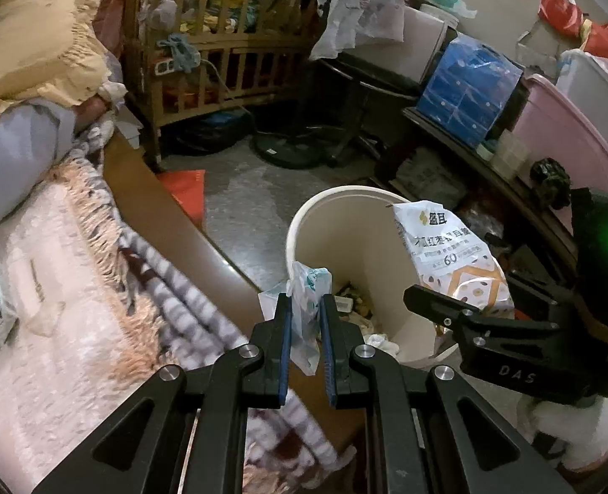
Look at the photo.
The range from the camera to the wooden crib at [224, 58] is 76.1 cm.
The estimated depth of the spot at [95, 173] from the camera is 25.1 cm.
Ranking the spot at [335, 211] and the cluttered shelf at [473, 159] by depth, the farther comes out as the cluttered shelf at [473, 159].
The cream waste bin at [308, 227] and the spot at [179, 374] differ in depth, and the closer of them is the spot at [179, 374].
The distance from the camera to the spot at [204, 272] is 23.8 cm.
